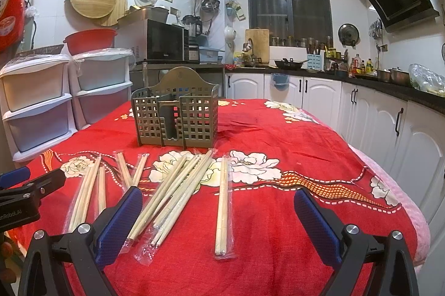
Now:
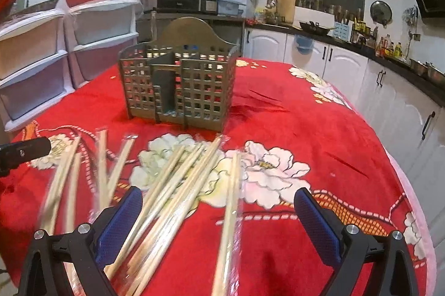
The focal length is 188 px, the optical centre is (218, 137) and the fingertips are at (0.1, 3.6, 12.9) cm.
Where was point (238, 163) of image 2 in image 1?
[226, 163]
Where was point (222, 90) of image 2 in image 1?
[210, 116]
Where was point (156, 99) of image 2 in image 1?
[162, 128]
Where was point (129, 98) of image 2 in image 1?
[139, 129]
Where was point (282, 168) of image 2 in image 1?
[258, 163]
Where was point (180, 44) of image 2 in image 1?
[175, 87]
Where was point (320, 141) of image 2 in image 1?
[288, 146]
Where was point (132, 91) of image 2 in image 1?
[142, 123]
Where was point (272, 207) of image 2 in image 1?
[253, 183]
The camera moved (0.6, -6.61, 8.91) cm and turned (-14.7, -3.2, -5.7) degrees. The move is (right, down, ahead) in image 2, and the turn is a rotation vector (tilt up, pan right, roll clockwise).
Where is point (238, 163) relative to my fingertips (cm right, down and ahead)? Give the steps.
In image 1: (226, 163)
Lens distortion: small
Without the rotation = (226, 163) rotated by (14.7, 3.2, 5.7) degrees = (236, 116)
Shift in y = 116 - 163 = -47 px
Pixels from centre = 116 - 137 = -21 px
Depth = (focal length × move down - pixels from centre × move ahead) / shift = (188 × (-6.61) - (-21) × 8.91) / (-47) = (-1242.68 - (-187.11)) / (-47) = -1055.57 / (-47) = 22.5 cm
Right of the camera = (x - centre x) × depth / focal length = (238 - 218) × 22.5 / 188 = 2.4 cm
Down from the camera = (y - centre y) × depth / focal length = (163 - 137) × 22.5 / 188 = 3.1 cm
From the fingertips = (right, down, depth) - fingertips = (2.4, 3.1, 22.5) - (0.1, 3.6, 12.9) = (2.3, -0.5, 9.6) cm
Between the fingers? no
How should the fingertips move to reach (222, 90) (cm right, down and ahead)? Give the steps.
In image 1: (210, 116)
Lens distortion: small
Without the rotation = (210, 116) rotated by (14.7, 3.2, 5.7) degrees = (225, 64)
Shift in y = 64 - 90 = -26 px
Pixels from centre = 64 - 137 = -73 px
Depth = (focal length × move down - pixels from centre × move ahead) / shift = (188 × (-6.61) - (-73) × 8.91) / (-26) = (-1242.68 - (-650.43)) / (-26) = -592.25 / (-26) = 22.8 cm
Right of the camera ≈ 0.5 cm
Down from the camera ≈ -5.9 cm
From the fingertips = (right, down, depth) - fingertips = (0.5, -5.9, 22.8) - (0.1, 3.6, 12.9) = (0.4, -9.5, 9.9) cm
Between the fingers? no
